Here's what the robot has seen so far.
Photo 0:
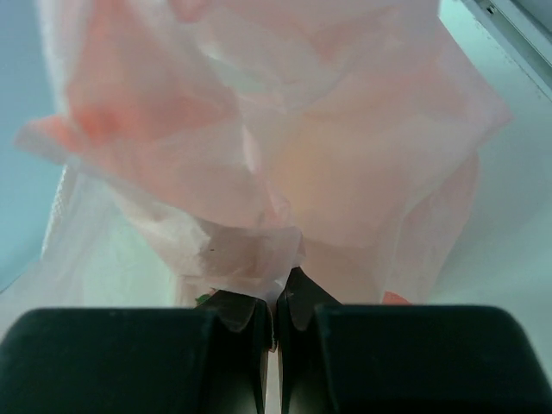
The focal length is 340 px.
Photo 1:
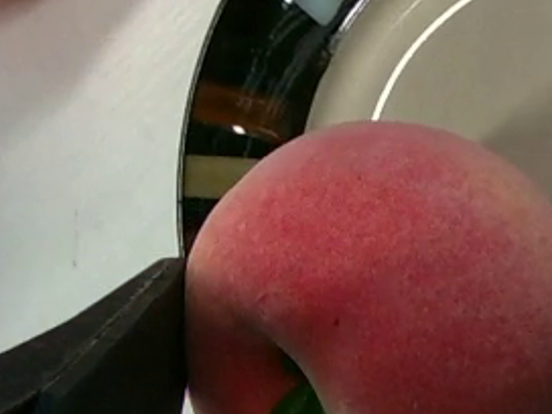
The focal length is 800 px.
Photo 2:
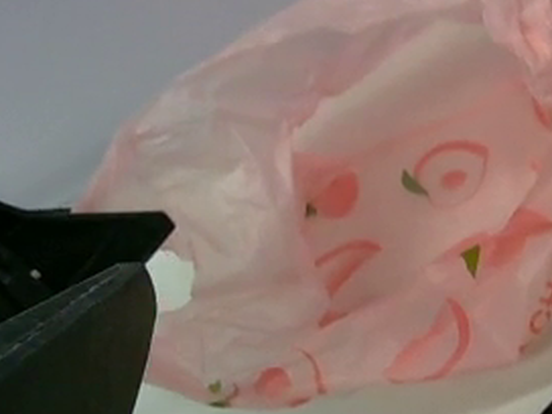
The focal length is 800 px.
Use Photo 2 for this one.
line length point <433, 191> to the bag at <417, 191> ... 0.5 inches
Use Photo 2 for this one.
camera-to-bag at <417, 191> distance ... 24.3 inches
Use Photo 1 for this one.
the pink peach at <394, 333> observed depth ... 4.5 inches
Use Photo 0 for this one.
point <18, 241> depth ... 23.2 inches
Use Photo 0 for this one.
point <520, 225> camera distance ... 9.1 inches
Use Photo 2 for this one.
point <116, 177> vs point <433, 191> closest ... Point <116, 177>
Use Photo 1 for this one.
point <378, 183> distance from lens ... 4.8 inches
